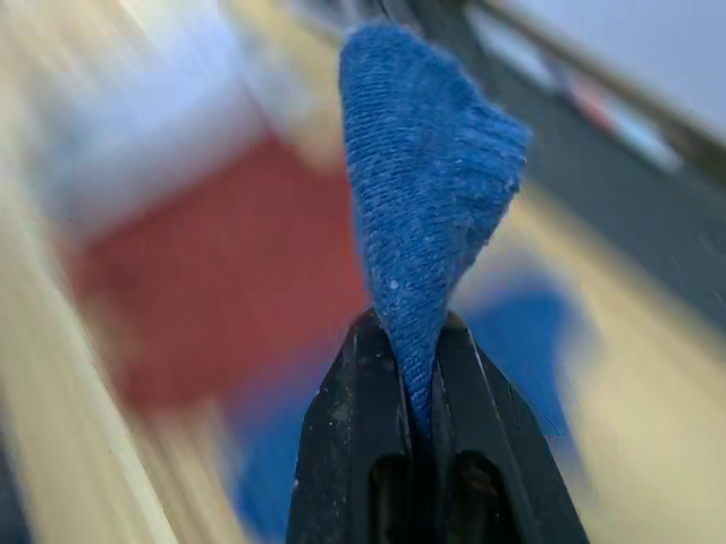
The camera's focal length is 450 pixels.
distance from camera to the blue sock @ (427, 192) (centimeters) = 8
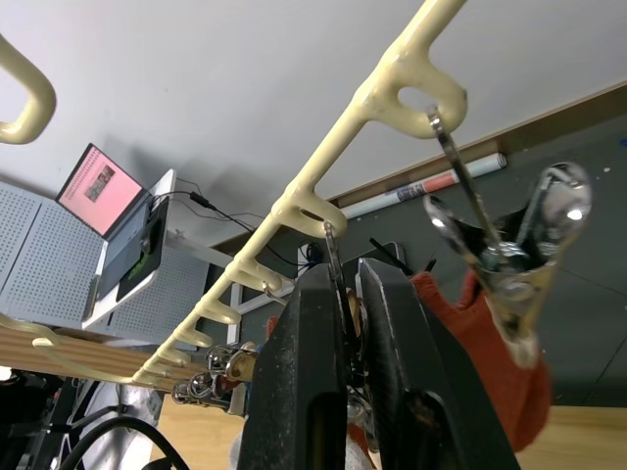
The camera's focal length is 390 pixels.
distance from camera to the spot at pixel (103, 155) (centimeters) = 118
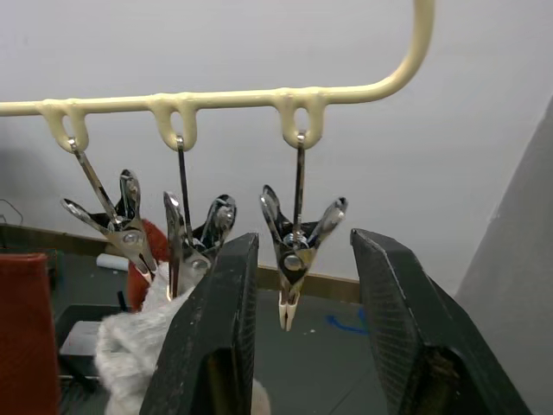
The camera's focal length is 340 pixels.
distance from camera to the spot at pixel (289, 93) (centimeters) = 12
